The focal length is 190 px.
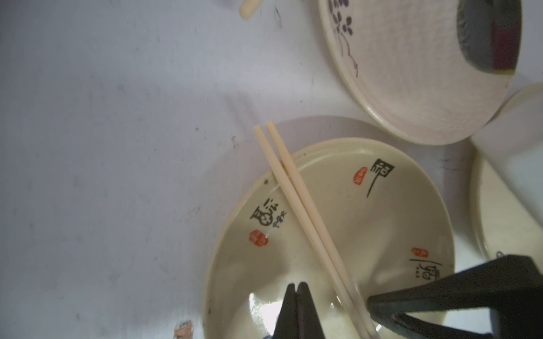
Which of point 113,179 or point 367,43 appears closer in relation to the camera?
point 113,179

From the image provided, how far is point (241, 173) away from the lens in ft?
0.341

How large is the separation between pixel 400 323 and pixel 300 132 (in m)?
0.122

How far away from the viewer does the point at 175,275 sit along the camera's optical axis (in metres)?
0.096

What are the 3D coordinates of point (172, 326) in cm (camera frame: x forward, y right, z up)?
(9.6, -5.9, -6.9)

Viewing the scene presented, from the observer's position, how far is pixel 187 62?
96mm

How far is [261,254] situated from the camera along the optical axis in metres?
0.103

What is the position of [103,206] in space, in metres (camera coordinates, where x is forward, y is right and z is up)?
(0.088, -0.086, -0.011)

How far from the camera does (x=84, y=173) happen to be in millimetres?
85

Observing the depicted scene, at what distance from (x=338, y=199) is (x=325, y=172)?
19mm

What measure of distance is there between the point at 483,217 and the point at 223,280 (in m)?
0.193

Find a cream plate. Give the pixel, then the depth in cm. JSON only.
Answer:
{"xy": [367, 220], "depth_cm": 12.3}

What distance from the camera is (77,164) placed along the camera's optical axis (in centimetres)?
8.5

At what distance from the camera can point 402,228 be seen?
5.06 inches

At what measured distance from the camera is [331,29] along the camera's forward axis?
106 millimetres

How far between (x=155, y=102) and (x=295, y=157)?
0.073 meters

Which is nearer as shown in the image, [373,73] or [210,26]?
[210,26]

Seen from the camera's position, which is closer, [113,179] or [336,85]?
[113,179]
